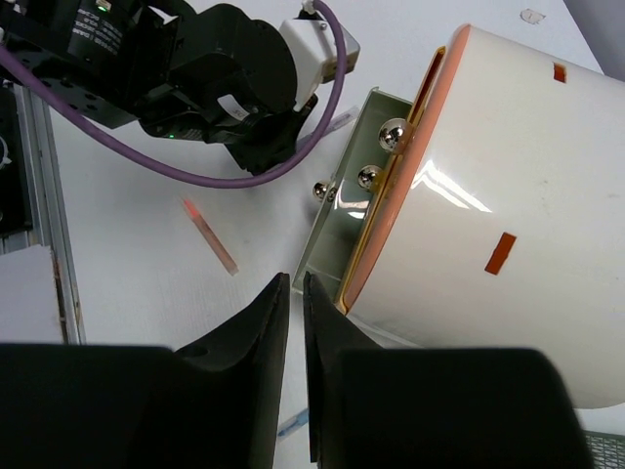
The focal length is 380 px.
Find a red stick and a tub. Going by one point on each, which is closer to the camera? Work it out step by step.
Red stick: pixel (210, 236), depth ≈ 44.6 cm
Tub: pixel (508, 176), depth ≈ 19.5 cm
Comparison: 19.5 < 44.6
Answer: tub
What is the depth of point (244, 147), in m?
0.370
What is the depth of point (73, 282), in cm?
44.1
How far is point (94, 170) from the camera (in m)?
0.472
